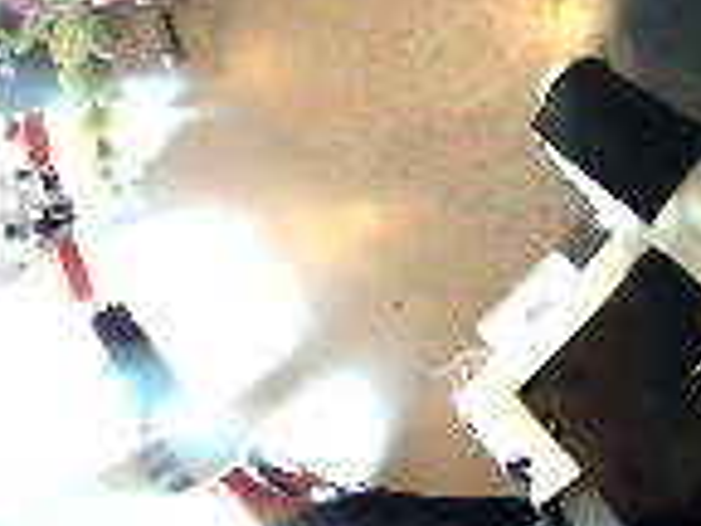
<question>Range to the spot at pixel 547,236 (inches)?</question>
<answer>3.0 inches.</answer>
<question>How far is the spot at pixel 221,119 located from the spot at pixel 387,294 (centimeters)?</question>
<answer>9.3 centimeters.</answer>
